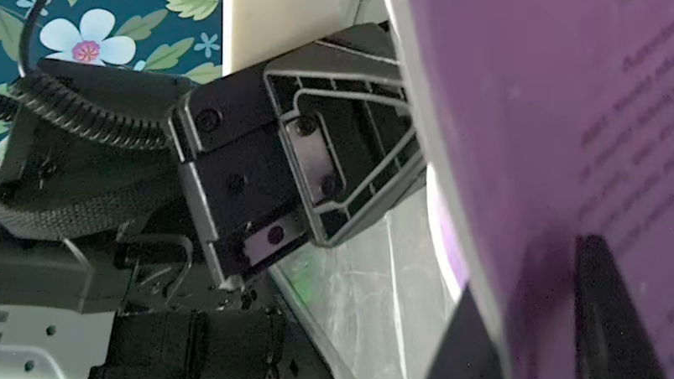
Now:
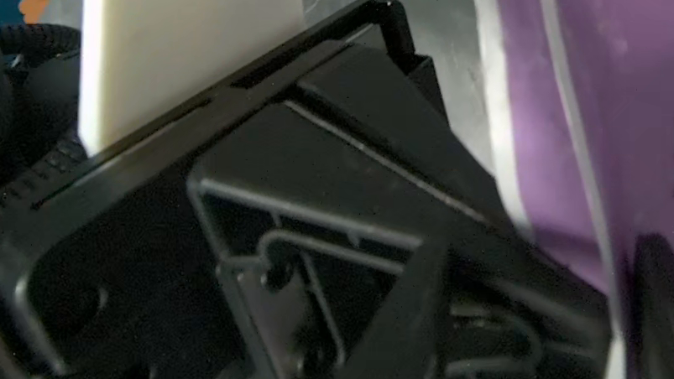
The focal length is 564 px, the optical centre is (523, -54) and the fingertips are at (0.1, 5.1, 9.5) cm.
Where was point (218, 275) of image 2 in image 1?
[280, 133]
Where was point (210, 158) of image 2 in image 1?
[274, 63]
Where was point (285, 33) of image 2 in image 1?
[330, 24]
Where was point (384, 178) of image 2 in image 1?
[351, 56]
